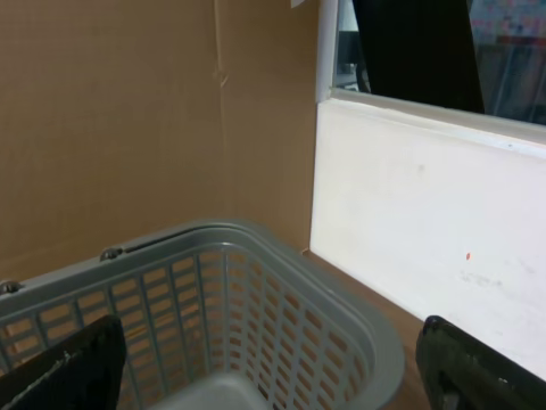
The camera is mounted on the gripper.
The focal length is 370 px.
L/R offset to the grey basket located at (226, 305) from the tips? No need to be exact. left by 56 mm
What advance is still needed to bring the fingertips level with the grey basket? No need to be exact. 314 mm
